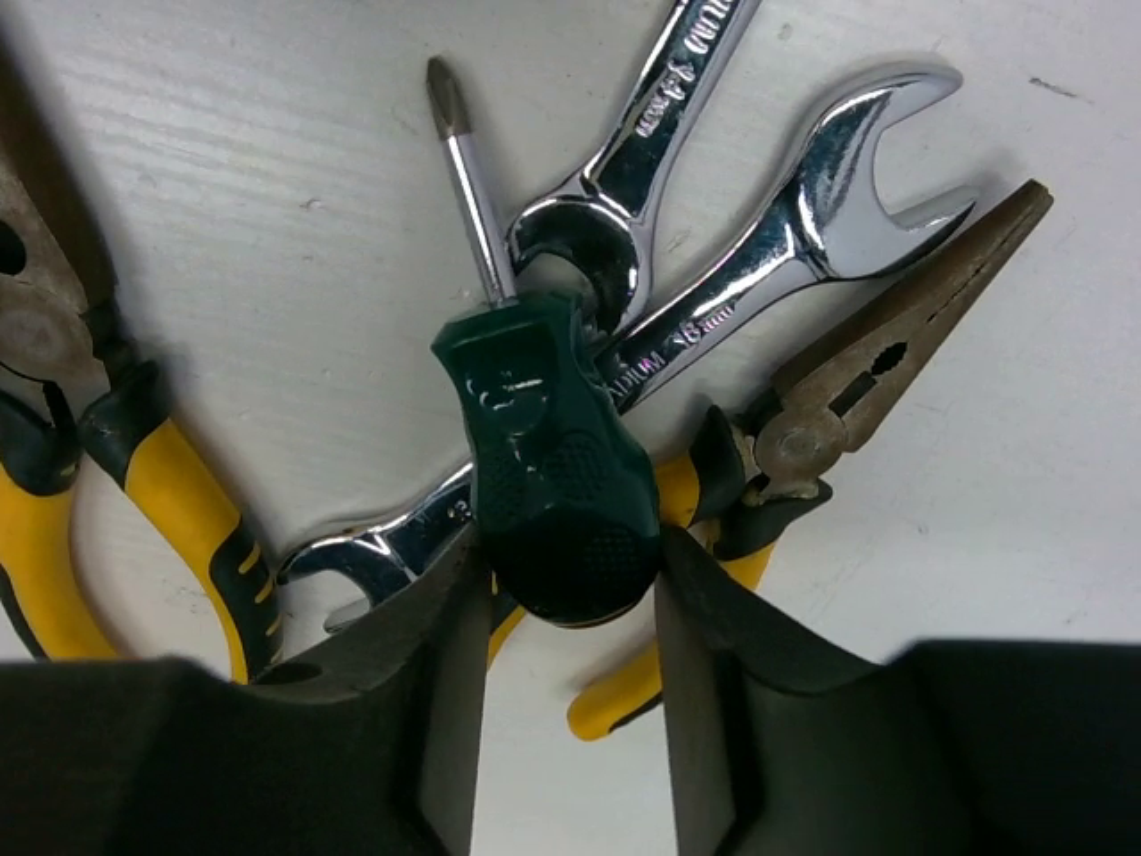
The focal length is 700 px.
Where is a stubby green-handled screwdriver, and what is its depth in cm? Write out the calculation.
Position in the image: (564, 491)
Endpoints: (440, 359), (582, 324)
Size in pixels = sqrt((582 - 440)^2 + (359 - 324)^2) = 146 px
Real size ≈ 2.5 cm
Depth = focal length * real size / size in pixels = 700 * 2.5 / 146 = 12.0 cm
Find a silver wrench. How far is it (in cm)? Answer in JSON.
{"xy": [822, 227], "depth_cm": 12.4}
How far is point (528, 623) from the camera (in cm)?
17.9
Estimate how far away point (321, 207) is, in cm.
11.9
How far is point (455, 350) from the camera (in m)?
0.12
